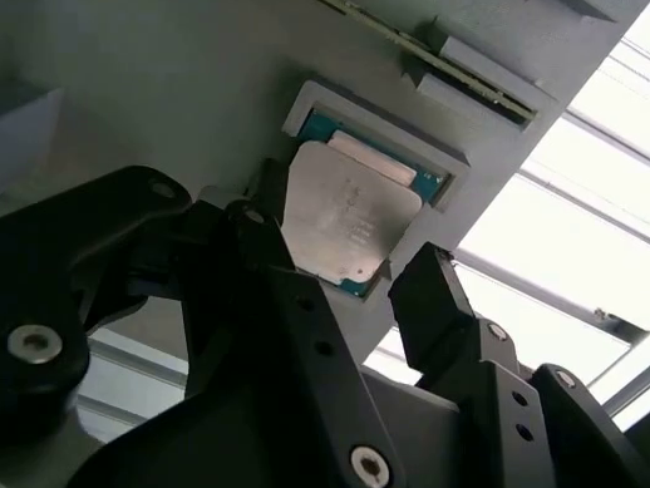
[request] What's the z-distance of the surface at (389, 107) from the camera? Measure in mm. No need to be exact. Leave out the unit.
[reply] 155
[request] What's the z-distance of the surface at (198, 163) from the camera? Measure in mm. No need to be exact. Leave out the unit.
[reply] 167
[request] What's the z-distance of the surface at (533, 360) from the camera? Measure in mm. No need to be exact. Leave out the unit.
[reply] 215
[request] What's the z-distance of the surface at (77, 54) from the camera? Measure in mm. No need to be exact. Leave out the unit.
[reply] 150
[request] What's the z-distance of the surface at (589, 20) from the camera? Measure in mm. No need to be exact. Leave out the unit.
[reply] 139
